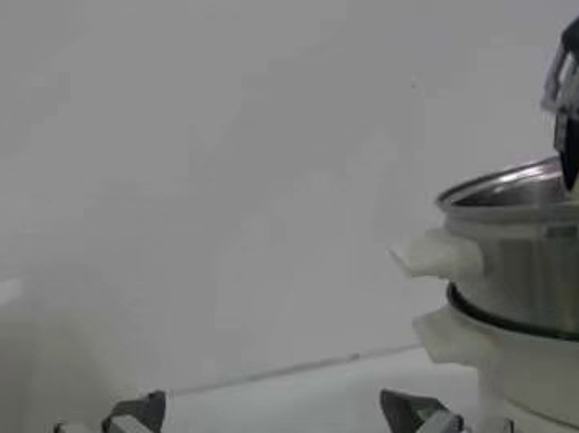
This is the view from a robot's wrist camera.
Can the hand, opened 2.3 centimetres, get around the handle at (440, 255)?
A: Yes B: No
B
